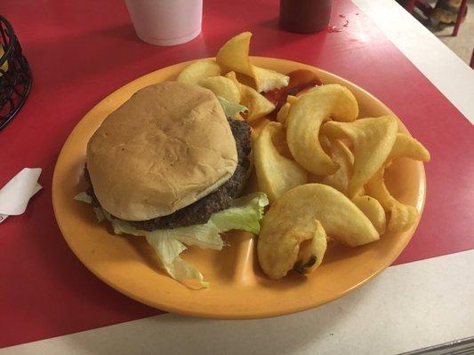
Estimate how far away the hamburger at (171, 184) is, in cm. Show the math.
Edge pixels: (107, 116), (257, 232)
Actual size ≈ 13.4 cm
Apparent size = sqrt((257 - 107)^2 + (232 - 116)^2) = 190 px
Focal length ≈ 430 px
Depth = focal length * actual size / apparent size = 430 * 13.4 / 190 = 30.3 cm
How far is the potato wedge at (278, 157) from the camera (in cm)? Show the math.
Edge pixels: (266, 122), (298, 185)
Actual size ≈ 5.2 cm
Apparent size = sqrt((298 - 266)^2 + (185 - 122)^2) = 71 px
Depth = focal length * actual size / apparent size = 430 * 5.2 / 71 = 31.5 cm
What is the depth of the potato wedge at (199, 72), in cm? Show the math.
Edge pixels: (177, 79), (218, 64)
Actual size ≈ 4.2 cm
Apparent size = sqrt((218 - 177)^2 + (79 - 64)^2) = 44 px
Depth = focal length * actual size / apparent size = 430 * 4.2 / 44 = 41.0 cm
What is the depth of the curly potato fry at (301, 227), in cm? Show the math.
Edge pixels: (258, 263), (369, 219)
Actual size ≈ 7.9 cm
Apparent size = sqrt((369 - 258)^2 + (263 - 219)^2) = 119 px
Depth = focal length * actual size / apparent size = 430 * 7.9 / 119 = 28.5 cm
